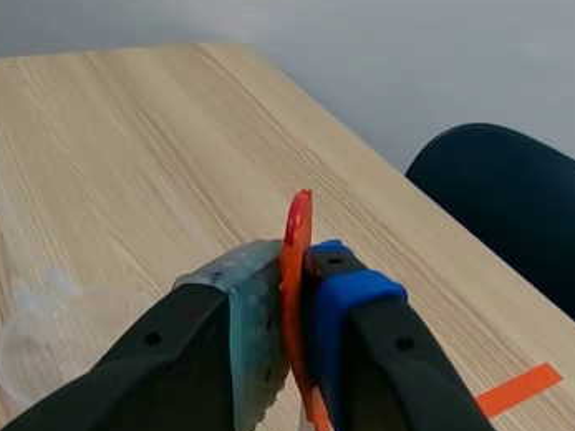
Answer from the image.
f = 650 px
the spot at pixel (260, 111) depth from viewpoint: 79.8 cm
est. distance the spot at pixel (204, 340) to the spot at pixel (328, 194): 58.2 cm
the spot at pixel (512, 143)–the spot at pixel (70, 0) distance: 64.5 cm
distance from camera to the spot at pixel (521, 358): 50.4 cm
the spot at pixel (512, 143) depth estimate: 66.0 cm
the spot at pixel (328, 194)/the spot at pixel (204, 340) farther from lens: the spot at pixel (328, 194)
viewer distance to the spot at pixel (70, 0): 94.9 cm
